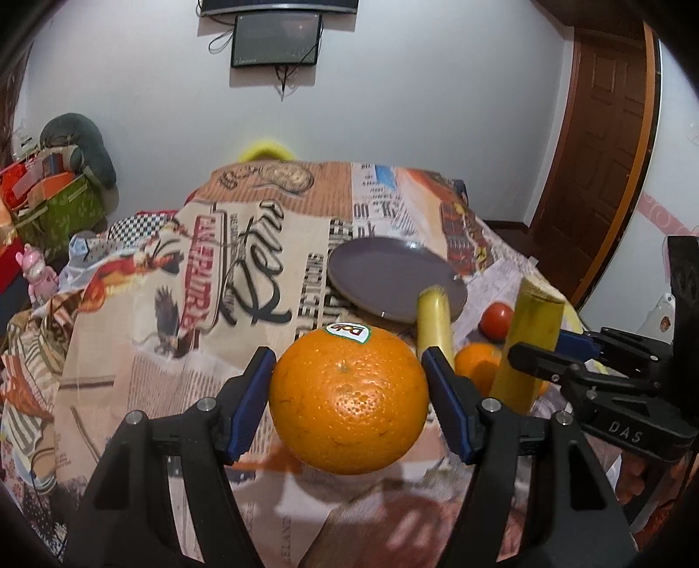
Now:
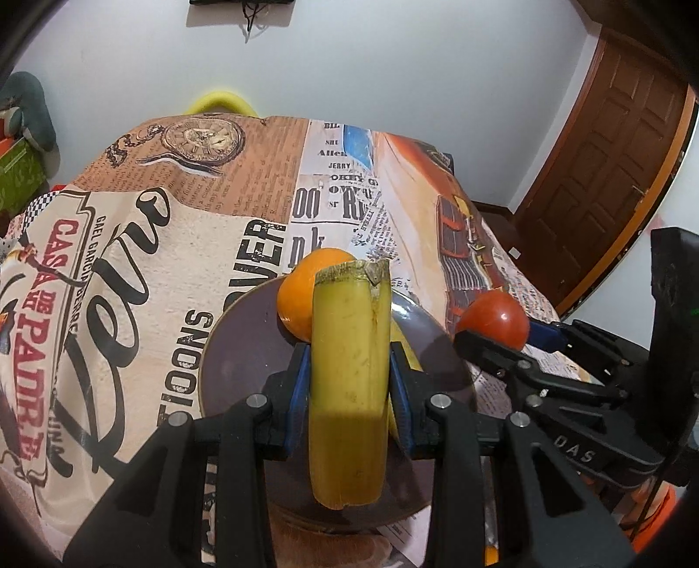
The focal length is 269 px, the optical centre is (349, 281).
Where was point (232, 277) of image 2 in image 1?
[329, 242]
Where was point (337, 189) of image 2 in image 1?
[378, 203]
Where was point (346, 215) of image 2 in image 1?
[385, 215]
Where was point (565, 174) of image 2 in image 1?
[568, 180]
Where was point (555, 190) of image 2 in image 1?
[562, 197]
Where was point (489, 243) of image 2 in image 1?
[480, 228]
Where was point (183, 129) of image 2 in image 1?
[272, 170]
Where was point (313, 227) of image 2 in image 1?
[368, 222]
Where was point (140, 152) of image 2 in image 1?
[248, 181]
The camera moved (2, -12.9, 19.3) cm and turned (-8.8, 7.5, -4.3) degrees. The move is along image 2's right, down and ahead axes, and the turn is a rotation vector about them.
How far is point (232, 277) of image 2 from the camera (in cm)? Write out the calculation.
In image 1: (329, 242)
Lens distortion: too large to triangulate
Depth by eye ≈ 21.7 cm
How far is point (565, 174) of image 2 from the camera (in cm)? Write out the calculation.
In image 1: (568, 180)
Lens distortion: too large to triangulate
Depth by eye ≈ 134.9 cm
